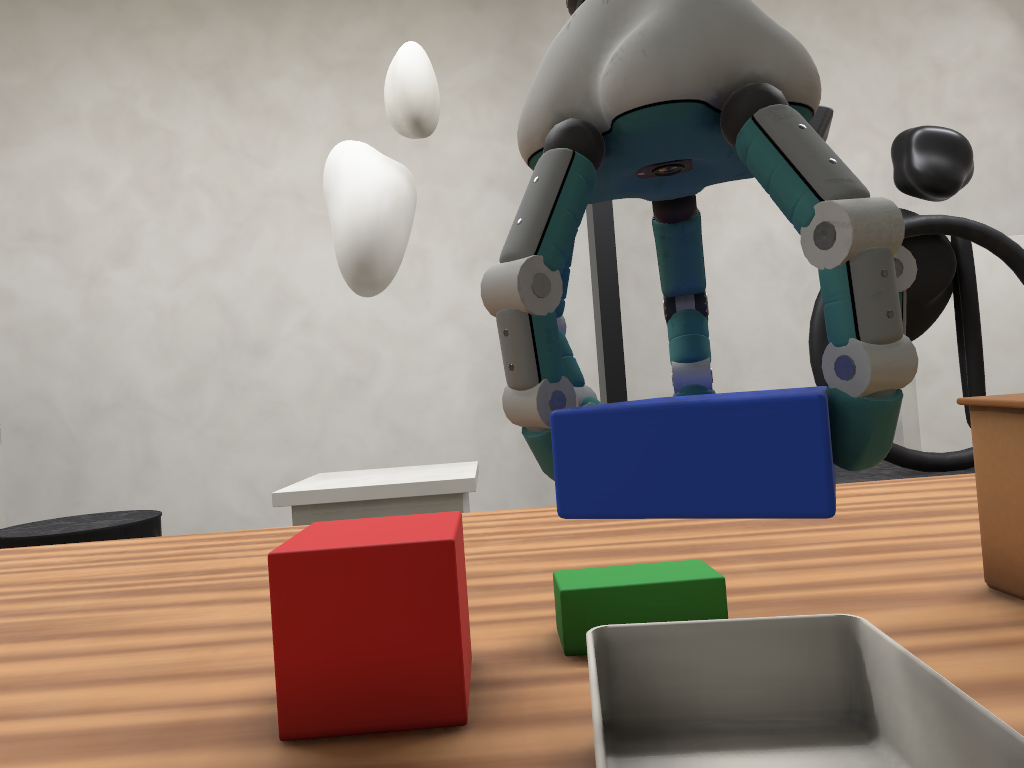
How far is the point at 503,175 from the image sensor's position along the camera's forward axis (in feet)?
15.890

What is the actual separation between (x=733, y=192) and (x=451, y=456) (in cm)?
261.4

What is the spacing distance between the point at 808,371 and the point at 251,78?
4229 mm

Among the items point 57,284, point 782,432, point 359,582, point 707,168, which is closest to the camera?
point 782,432

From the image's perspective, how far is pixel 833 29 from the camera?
4.943 metres

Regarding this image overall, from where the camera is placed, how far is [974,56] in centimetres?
497.0

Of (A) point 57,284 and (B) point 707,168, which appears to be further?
(A) point 57,284

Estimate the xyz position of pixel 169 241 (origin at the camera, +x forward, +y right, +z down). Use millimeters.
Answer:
(4760, -2266, -943)

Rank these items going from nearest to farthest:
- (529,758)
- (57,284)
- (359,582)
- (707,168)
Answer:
(707,168) → (529,758) → (359,582) → (57,284)

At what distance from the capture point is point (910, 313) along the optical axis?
2628 millimetres

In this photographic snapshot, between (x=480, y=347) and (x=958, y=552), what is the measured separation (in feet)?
13.982

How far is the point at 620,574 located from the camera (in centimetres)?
45.3

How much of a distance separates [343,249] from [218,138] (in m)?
2.686

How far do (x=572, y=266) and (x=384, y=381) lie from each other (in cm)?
147.5

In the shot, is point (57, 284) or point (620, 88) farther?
point (57, 284)

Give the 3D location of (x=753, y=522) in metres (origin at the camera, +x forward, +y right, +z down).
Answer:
(0.799, 0.268, 0.154)

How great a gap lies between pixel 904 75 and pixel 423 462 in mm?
4223

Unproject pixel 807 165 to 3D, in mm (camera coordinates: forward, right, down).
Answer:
(188, 77, -57)

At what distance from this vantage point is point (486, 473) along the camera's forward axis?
188.45 inches

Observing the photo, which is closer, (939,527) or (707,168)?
(707,168)

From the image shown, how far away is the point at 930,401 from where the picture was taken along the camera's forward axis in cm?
384.6

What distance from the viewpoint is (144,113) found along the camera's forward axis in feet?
15.673

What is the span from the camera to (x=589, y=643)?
302 millimetres
